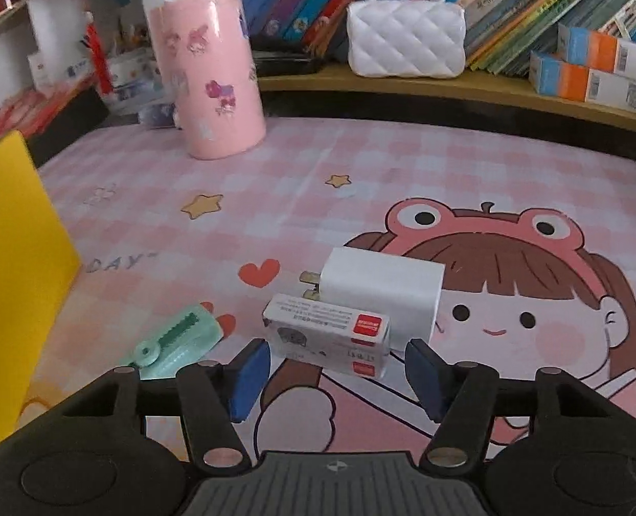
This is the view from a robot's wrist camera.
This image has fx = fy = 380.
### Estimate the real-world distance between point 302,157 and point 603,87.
33.0cm

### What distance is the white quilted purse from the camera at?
33.7cm

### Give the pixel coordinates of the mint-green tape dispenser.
180,341

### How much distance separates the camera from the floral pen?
I can't see the floral pen here.

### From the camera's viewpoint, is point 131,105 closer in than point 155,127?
No

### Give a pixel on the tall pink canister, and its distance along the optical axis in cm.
208,75, 30.4cm

